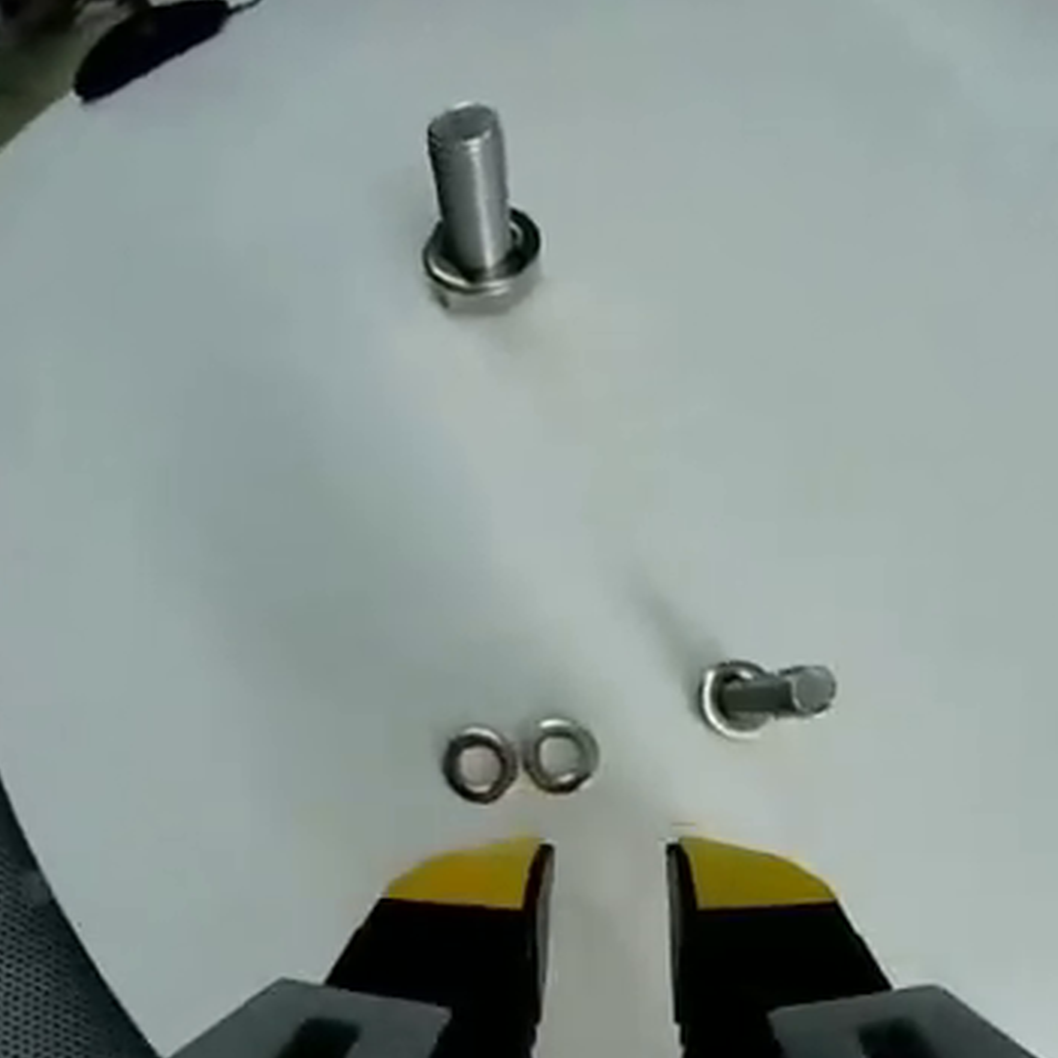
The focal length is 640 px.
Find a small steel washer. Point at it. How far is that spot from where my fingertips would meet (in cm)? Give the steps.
Where the fingertips would meet: at (633, 822), depth: about 12.8 cm
Small steel washer: at (477, 739), depth: about 15.7 cm
Ahead = object depth - fingertip depth = 15.7 - 12.8 = 2.9 cm
Right of the fingertips: about -3.7 cm
Down from the fingertips: about -1.0 cm
Total distance = sqrt(ahead^2 + right^2 + down^2) = sqrt(2.9^2 + (-3.7)^2 + (-1.0)^2) = 4.8 cm
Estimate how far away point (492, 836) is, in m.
0.152
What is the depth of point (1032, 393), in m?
0.191
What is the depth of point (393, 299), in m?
0.187
